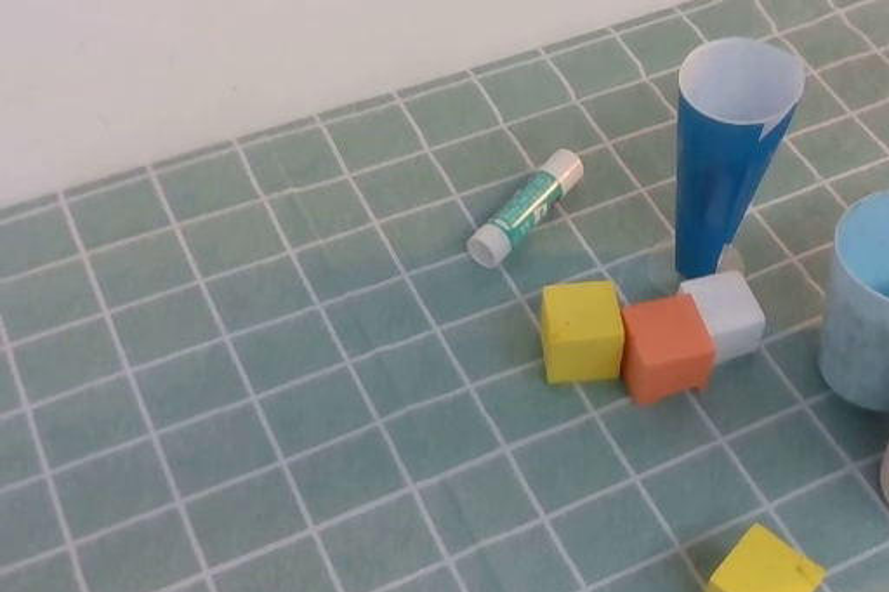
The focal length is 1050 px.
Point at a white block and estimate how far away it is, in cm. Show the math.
Location: (731, 311)
Edges: (708, 276), (747, 353)
Span in the image = √((747 − 708)² + (353 − 276)²) = 86 px
Actual span ≈ 4.4 cm
Depth = focal length × actual span / span in the image = 1050 × 4.4 / 86 = 53.7 cm
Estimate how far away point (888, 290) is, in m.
0.52
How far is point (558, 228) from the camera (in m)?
0.58
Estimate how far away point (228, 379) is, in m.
0.52
